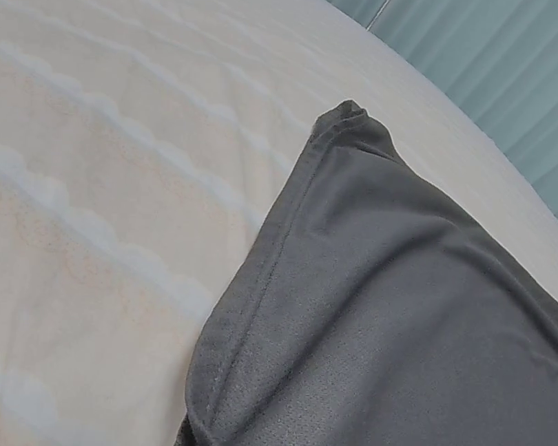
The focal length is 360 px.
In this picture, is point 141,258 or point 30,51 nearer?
point 141,258

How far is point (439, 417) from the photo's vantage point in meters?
0.19

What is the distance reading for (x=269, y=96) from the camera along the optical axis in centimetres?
33.6

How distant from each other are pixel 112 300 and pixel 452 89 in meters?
1.73

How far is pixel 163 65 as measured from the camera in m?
0.28

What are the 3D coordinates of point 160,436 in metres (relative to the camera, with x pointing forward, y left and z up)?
(0.107, 0.040, -0.076)

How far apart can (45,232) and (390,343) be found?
7.37 inches

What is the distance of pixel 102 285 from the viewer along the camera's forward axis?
133 millimetres

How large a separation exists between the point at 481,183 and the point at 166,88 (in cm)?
58.4

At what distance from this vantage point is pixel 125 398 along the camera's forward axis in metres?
0.11

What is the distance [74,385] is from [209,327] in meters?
0.06

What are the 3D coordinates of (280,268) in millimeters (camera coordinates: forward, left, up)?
(179, -1, -22)

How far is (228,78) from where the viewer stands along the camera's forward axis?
12.42 inches

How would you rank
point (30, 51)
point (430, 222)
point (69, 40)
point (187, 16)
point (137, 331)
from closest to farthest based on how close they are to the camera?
point (137, 331)
point (30, 51)
point (69, 40)
point (430, 222)
point (187, 16)

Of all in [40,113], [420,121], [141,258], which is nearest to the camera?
[141,258]

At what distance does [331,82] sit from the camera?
0.48 metres

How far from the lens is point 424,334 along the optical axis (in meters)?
0.22

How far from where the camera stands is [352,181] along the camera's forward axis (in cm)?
27.0

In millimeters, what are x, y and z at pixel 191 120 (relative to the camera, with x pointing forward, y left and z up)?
(244, 58, 73)

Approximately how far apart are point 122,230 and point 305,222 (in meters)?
0.10

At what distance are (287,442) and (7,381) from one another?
0.11 meters

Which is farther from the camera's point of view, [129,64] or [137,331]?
[129,64]
